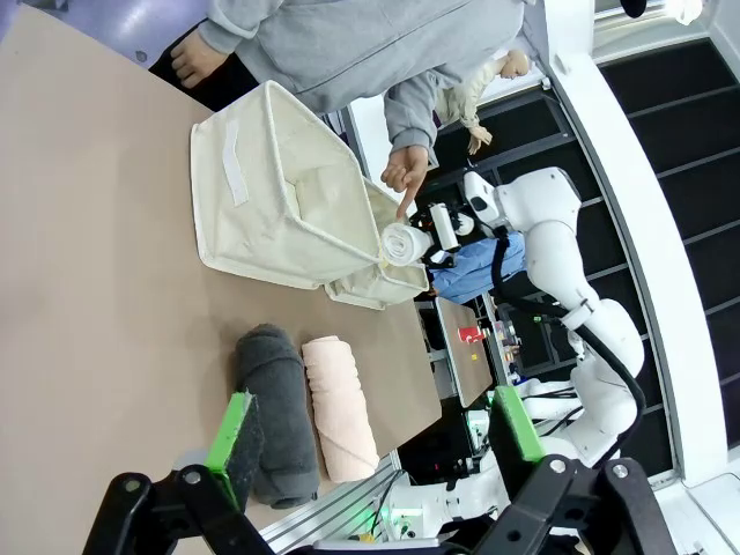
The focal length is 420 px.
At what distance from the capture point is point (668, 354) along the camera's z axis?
308.7cm

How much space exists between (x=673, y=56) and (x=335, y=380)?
486.9 cm

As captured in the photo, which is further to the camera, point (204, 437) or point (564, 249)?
point (564, 249)

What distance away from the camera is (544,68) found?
3.635 meters

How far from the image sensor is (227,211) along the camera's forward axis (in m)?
0.474

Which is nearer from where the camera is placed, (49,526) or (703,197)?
(49,526)

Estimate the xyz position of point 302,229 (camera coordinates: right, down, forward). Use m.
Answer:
(-0.077, -0.062, 0.473)

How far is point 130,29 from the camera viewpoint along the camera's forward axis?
132.1 cm

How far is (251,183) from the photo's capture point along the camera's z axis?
1.516 feet

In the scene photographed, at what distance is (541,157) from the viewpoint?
3.797 metres

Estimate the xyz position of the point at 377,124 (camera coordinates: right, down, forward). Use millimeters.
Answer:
(34, -675, 1689)

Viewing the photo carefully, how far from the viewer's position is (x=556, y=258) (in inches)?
24.97

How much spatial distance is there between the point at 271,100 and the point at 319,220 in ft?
0.860

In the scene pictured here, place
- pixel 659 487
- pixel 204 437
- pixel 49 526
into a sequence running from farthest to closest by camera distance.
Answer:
pixel 659 487
pixel 204 437
pixel 49 526

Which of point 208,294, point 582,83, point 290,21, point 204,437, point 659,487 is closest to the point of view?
point 204,437

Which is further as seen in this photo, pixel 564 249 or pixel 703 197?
pixel 703 197

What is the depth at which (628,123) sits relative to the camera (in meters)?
3.354

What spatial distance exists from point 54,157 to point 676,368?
422.1 centimetres

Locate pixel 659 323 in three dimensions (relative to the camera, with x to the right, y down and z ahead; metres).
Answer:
(2.622, 0.355, 3.150)

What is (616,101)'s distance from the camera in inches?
134.26

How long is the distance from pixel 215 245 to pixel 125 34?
151.6 centimetres

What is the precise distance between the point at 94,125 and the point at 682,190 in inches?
170.96

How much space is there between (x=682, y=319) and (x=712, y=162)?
1598mm
